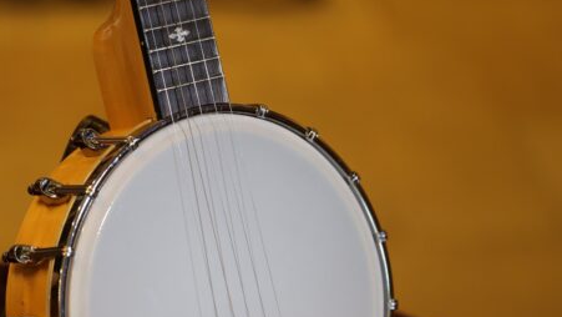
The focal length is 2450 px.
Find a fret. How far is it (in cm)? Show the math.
Location: (182, 54)
Edge pixels: (150, 61), (216, 46)
Apparent size = √((216 − 150)² + (61 − 46)²) = 68 px
Actual size ≈ 3.7 cm
Distance = focal length × actual size ÷ apparent size = 2450 × 3.7 ÷ 68 = 133.3 cm
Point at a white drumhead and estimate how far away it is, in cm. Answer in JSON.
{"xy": [231, 300], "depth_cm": 133.1}
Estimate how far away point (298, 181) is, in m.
1.353
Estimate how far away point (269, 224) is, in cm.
135.0
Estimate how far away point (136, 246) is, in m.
1.304
